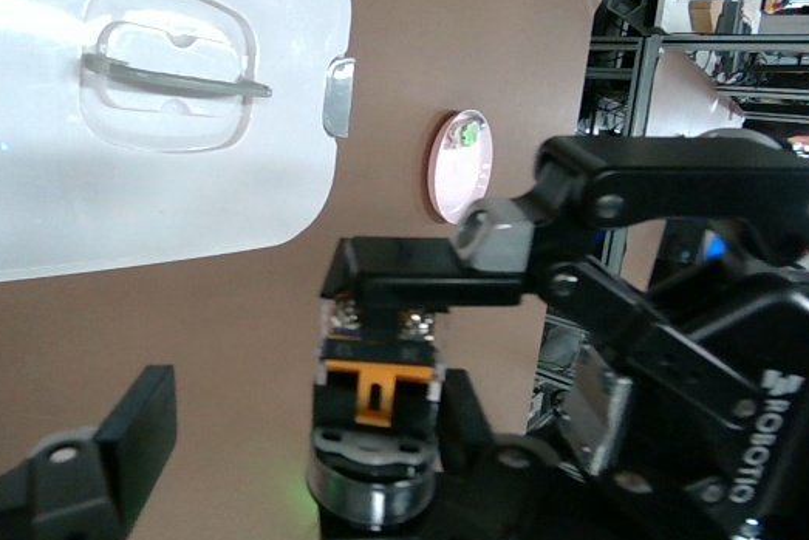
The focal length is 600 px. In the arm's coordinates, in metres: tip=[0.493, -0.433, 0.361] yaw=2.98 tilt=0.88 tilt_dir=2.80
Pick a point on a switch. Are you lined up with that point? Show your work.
Switch: pixel (375, 386)
Where the gripper would land, going straight down: (302, 412)
Error right in the picture: about 0.013 m
Error up in the picture: about 0.008 m
Picture right, in the arm's axes = (cos(yaw), sin(yaw)) = (cos(2.98), sin(2.98)) = (-0.987, 0.161)
Picture up, in the arm's axes = (-sin(yaw), cos(yaw)) = (-0.161, -0.987)
Move = error right * picture right + error up * picture up = 0.013 * (-0.987, 0.161) + 0.008 * (-0.161, -0.987) = (-0.014, -0.006) m
Target = tip + move = (0.493, -0.433) + (-0.014, -0.006) = (0.479, -0.439) m
Length of the move = sqrt((-0.014)^2 + (-0.006)^2) = 0.015 m
Lined up (within 0.02 m)? 0.015 < 0.02, so yes
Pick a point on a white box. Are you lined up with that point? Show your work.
White box: pixel (28, 180)
Where the gripper would land, going straight down: (302, 412)
Error right in the picture: about 0.021 m, ignoring height (the point only appears left of the landing spot because of the viewpoint)
Error up in the picture: about 0.036 m
Picture right, in the arm's axes = (cos(yaw), sin(yaw)) = (cos(2.98), sin(2.98)) = (-0.987, 0.161)
Picture up, in the arm's axes = (-sin(yaw), cos(yaw)) = (-0.161, -0.987)
Move = error right * picture right + error up * picture up = 0.021 * (-0.987, 0.161) + 0.036 * (-0.161, -0.987) = (-0.027, -0.032) m
Target = tip + move = (0.493, -0.433) + (-0.027, -0.032) = (0.466, -0.465) m
Length of the move = sqrt((-0.027)^2 + (-0.032)^2) = 0.042 m
Lined up (within 0.02 m)? 0.042 >= 0.02, so no
